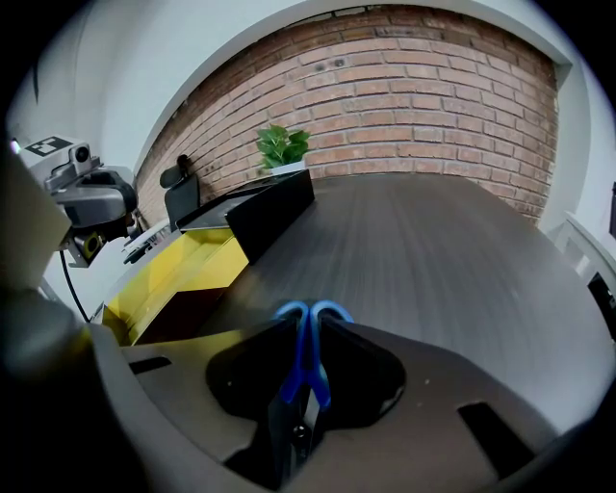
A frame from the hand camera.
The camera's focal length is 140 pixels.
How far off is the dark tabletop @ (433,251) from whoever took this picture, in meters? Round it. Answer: 0.14 m.
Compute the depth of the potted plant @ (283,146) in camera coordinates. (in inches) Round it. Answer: 14 in.
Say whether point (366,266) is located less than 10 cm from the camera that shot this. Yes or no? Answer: No.
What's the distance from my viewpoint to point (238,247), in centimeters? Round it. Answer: 18 cm.
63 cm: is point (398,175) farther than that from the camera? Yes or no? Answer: No.
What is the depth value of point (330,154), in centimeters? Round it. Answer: 52 cm.
